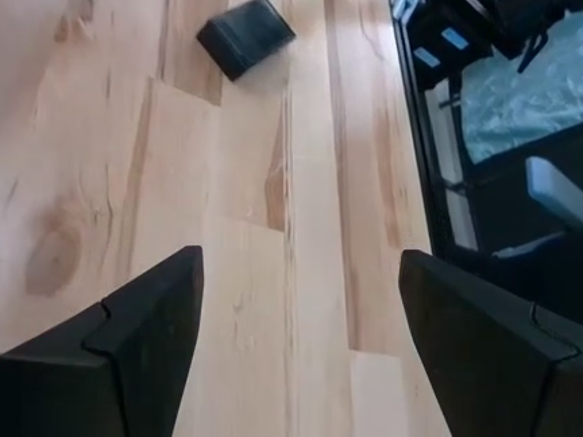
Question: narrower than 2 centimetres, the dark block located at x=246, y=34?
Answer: No

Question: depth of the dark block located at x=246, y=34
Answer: 25.4 centimetres

